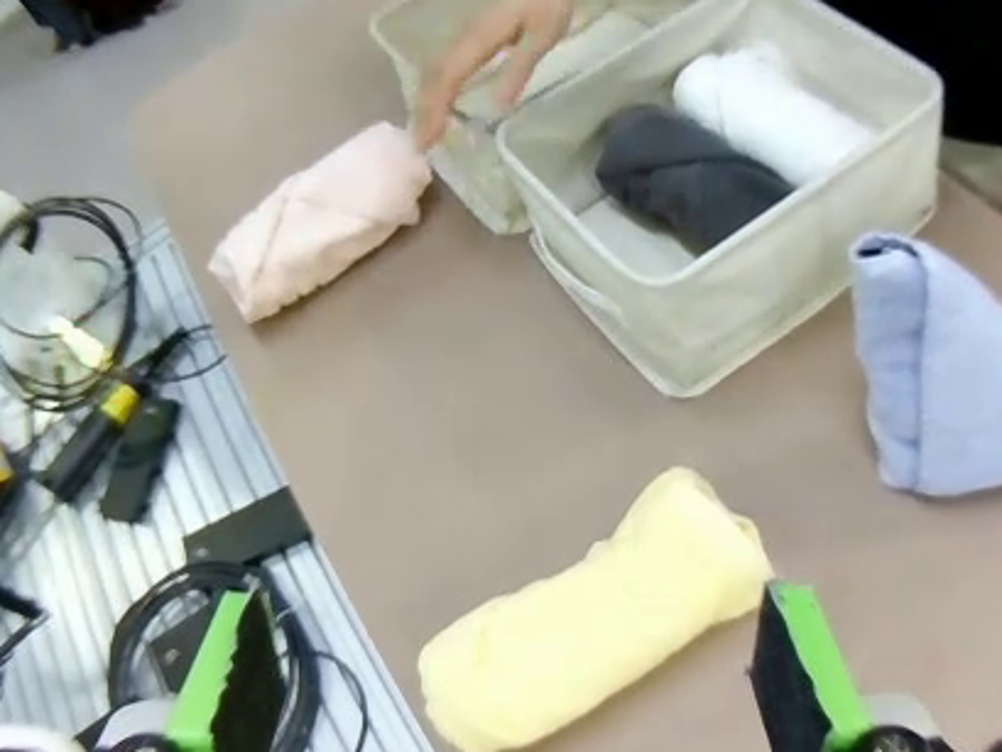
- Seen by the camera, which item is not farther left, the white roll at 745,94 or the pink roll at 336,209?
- the white roll
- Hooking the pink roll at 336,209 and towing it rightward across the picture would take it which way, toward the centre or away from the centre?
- toward the centre
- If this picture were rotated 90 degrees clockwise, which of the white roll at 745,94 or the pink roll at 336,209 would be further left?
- the pink roll
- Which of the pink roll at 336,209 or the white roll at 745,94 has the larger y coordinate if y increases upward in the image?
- the white roll
